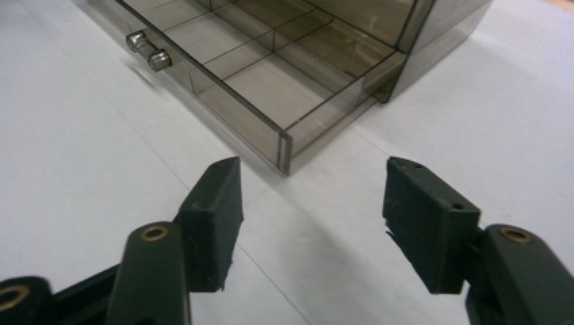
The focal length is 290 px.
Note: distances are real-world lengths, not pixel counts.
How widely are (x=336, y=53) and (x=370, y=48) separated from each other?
27 millimetres

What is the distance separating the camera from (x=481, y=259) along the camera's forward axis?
0.208 feet

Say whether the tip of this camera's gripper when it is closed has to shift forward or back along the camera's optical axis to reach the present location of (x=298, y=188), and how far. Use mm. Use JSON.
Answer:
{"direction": "forward", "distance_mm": 33}

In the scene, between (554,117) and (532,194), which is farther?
(554,117)

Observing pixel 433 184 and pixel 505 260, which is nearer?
pixel 505 260

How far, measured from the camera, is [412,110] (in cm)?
18.5

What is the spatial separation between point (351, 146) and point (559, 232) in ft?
0.35

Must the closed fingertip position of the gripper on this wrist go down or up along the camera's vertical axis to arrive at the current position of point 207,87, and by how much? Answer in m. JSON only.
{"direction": "up", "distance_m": 0.048}

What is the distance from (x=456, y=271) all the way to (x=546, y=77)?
23.4cm

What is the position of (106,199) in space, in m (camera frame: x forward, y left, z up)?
(0.134, 0.082, -0.017)

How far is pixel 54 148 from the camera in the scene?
0.488 feet

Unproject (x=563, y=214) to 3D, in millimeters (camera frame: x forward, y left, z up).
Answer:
(149, -141, -26)

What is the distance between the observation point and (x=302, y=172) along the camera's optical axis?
0.494 feet

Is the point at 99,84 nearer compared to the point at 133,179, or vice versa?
the point at 133,179

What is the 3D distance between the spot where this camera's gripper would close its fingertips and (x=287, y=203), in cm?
3.1

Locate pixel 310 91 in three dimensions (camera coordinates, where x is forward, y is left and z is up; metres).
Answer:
(0.188, -0.016, 0.046)

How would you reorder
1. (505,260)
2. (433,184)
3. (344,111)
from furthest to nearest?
(344,111)
(433,184)
(505,260)

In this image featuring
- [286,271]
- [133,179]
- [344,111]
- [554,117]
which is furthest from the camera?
[554,117]

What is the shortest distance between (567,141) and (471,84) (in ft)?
0.21

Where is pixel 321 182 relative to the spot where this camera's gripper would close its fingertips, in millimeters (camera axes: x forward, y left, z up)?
(36, -9, -1)

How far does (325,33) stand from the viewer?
0.612 feet

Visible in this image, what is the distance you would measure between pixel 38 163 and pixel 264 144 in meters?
0.11

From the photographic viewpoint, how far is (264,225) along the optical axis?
13.2 cm

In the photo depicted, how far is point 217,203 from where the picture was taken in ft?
0.23

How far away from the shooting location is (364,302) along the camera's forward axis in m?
0.12

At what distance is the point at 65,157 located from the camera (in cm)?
14.6

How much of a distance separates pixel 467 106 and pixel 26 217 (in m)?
0.25
